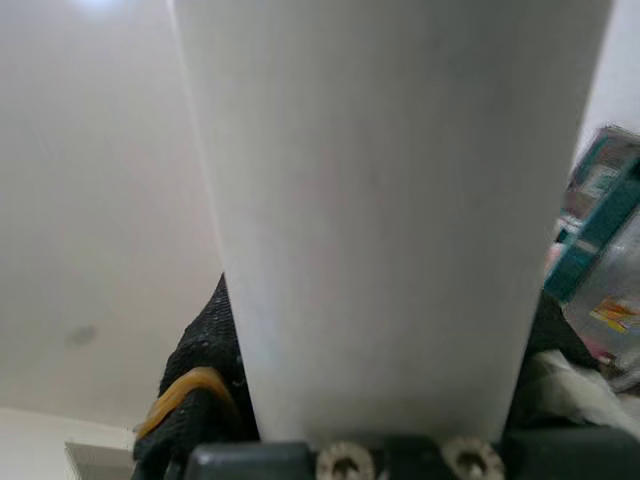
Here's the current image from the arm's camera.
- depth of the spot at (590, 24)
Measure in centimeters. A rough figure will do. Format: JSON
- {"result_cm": 5}
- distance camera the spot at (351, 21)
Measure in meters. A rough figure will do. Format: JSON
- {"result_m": 0.04}
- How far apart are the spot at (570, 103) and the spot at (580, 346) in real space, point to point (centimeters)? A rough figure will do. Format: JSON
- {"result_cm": 4}
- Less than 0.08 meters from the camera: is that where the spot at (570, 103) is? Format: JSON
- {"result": true}
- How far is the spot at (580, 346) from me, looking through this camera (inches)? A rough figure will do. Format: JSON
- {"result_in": 3}
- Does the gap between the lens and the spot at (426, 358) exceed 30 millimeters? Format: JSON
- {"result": true}
